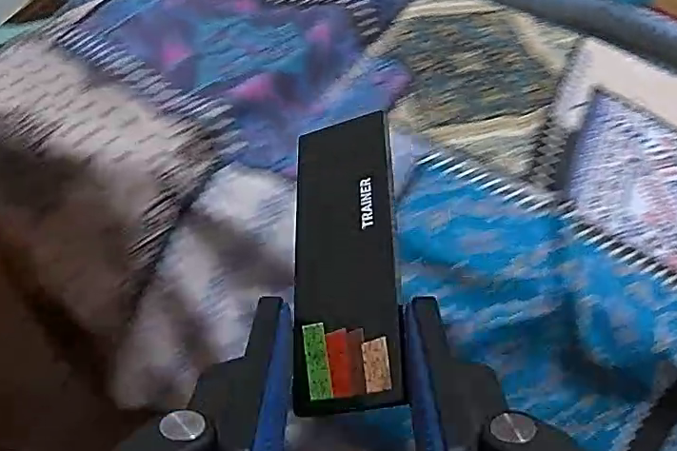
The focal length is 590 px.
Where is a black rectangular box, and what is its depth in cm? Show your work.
Location: (347, 232)
Edge pixels: (295, 267), (395, 261)
Size in pixels = sqrt((395 - 295)^2 + (267 - 261)^2) = 100 px
Actual size ≈ 2.1 cm
Depth = focal length * actual size / size in pixels = 590 * 2.1 / 100 = 12.4 cm
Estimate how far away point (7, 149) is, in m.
0.363
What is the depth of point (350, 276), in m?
0.119
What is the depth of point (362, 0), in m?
0.530
